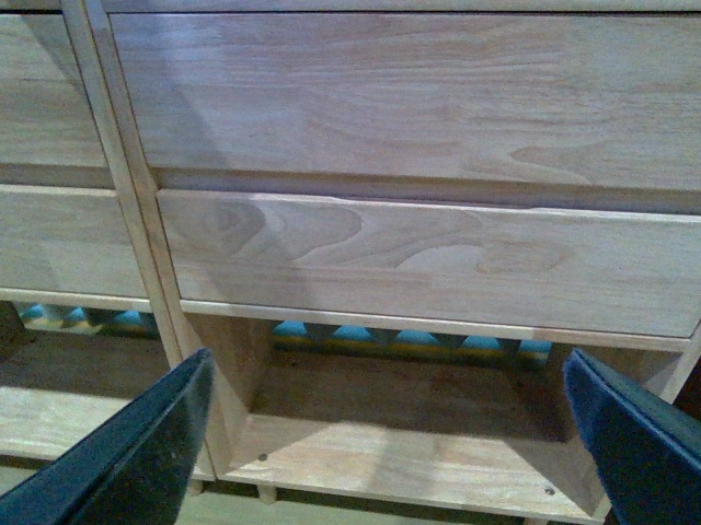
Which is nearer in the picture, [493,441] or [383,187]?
[383,187]

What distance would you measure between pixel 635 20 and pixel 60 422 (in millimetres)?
1024

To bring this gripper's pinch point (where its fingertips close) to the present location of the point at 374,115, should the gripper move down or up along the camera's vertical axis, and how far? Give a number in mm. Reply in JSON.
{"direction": "up", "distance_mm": 154}

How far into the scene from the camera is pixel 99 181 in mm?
454

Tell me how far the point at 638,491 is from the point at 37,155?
539mm

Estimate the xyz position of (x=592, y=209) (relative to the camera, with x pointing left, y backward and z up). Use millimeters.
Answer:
(-230, -413, 56)

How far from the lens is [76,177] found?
1.495 ft

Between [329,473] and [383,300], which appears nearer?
[383,300]

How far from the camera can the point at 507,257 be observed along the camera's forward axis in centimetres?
44.0

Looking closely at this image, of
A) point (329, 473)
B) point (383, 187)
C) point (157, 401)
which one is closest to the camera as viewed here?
point (157, 401)

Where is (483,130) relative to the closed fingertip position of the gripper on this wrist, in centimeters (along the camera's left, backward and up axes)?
(-10.6, -27.2, 14.0)

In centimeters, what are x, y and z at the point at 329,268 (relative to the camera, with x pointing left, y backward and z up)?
(2.3, -47.3, -0.1)

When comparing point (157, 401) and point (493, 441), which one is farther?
point (493, 441)

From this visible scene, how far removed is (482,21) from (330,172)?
175 mm

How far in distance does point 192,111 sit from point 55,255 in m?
0.27

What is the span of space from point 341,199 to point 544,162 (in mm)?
189

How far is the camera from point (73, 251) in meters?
0.50

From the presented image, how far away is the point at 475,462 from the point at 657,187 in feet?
1.77

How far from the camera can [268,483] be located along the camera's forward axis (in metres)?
0.72

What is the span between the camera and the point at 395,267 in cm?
46.2

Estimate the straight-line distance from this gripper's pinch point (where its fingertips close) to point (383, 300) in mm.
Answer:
389

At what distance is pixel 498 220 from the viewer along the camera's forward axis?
0.42m

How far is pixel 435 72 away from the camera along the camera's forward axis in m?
0.35

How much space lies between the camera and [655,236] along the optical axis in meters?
0.41

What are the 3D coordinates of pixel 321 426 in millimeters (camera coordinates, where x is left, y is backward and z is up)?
(54, -805, -293)

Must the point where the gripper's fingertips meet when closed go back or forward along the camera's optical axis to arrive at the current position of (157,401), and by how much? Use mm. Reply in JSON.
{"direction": "back", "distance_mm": 22}

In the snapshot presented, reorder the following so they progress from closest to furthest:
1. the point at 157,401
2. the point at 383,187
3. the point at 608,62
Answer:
1. the point at 157,401
2. the point at 608,62
3. the point at 383,187
